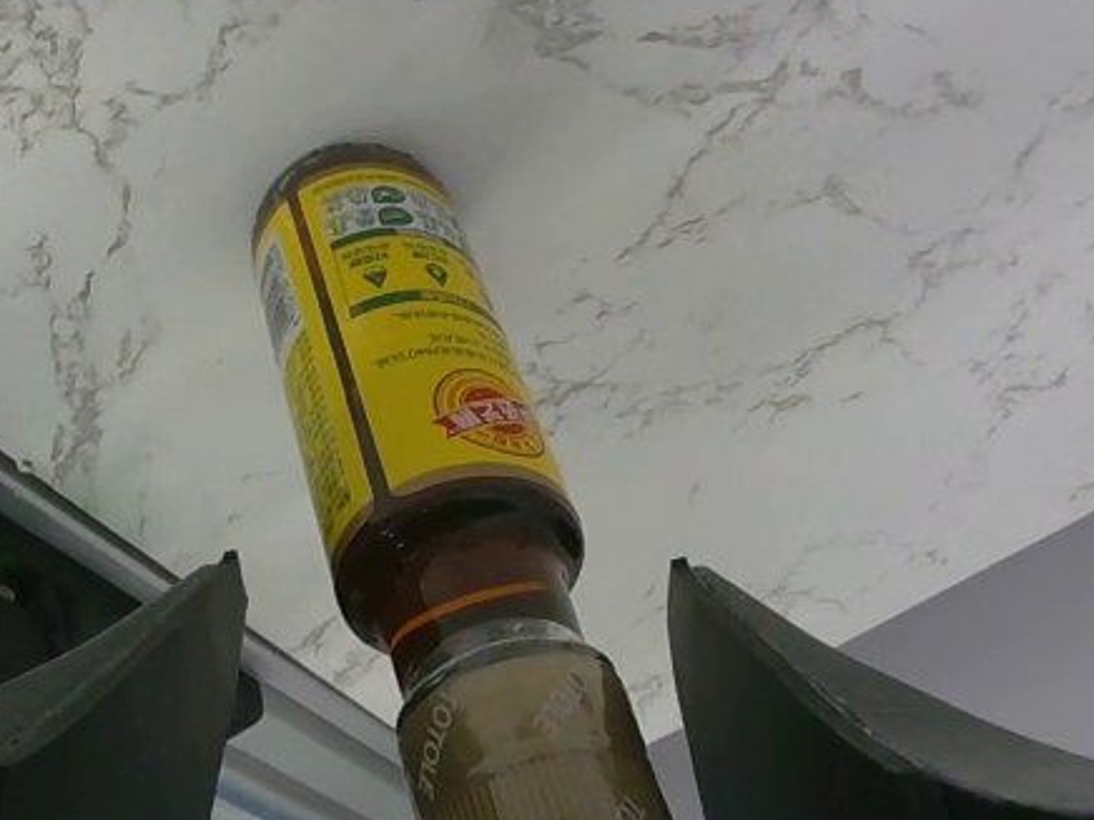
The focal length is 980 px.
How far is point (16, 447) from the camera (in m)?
0.233
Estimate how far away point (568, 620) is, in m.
0.127
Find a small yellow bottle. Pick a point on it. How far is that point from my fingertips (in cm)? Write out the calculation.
Where the fingertips would meet: at (449, 588), depth ≈ 14.9 cm
Small yellow bottle: at (405, 412), depth ≈ 14.3 cm
Ahead = object depth - fingertip depth = 14.3 - 14.9 = -0.6 cm
Right of the fingertips ≈ -0.6 cm
Down from the fingertips ≈ -2.6 cm
Distance = √(ahead² + right² + down²) = √((-0.6)² + (-0.6)² + (-2.6)²) = 2.7 cm
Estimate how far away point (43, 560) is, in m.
0.249
